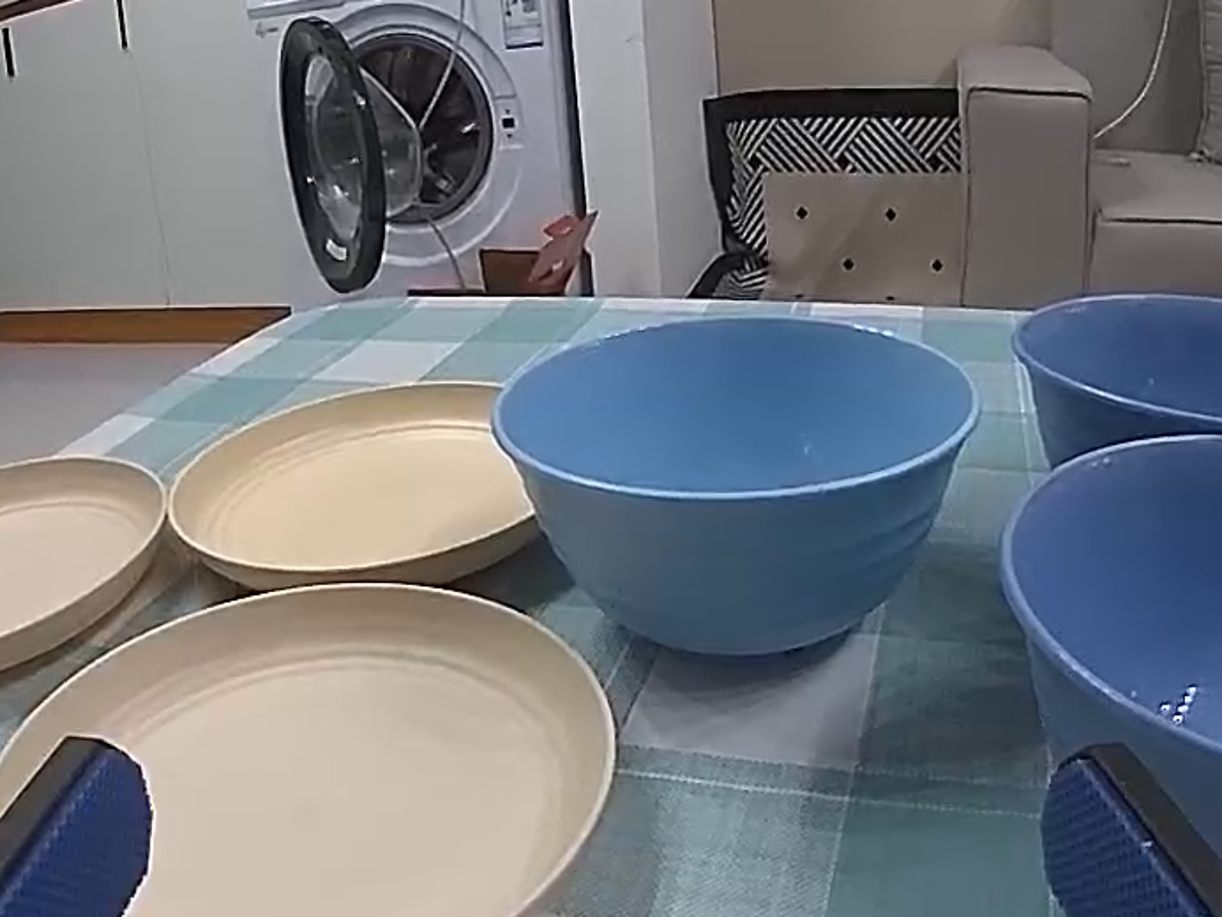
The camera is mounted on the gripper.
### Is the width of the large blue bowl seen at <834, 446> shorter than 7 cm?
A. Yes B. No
B

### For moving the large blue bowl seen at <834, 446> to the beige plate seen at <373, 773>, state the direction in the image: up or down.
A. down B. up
A

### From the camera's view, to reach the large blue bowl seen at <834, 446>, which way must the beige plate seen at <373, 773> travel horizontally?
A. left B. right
B

